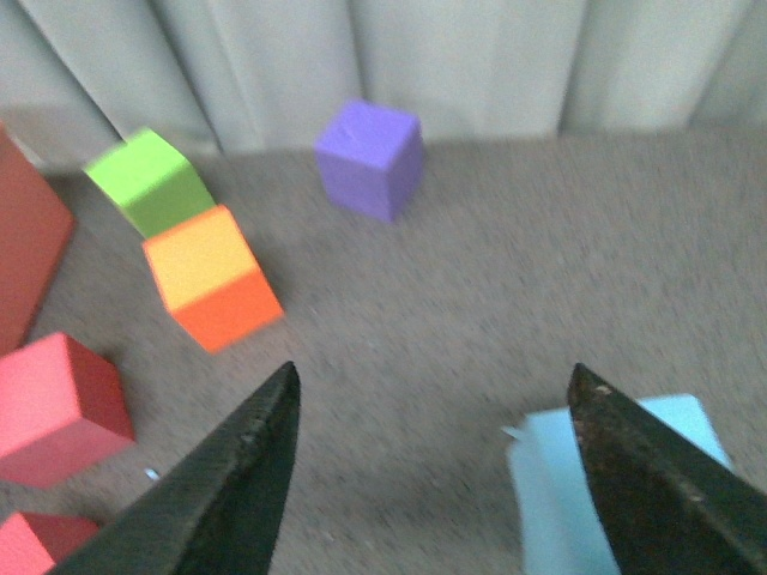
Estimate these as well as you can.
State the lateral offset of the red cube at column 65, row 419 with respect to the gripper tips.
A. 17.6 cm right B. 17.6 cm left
B.

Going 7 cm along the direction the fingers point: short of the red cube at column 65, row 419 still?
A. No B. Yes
B.

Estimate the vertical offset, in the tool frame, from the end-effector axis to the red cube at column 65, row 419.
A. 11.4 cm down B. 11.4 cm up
A.

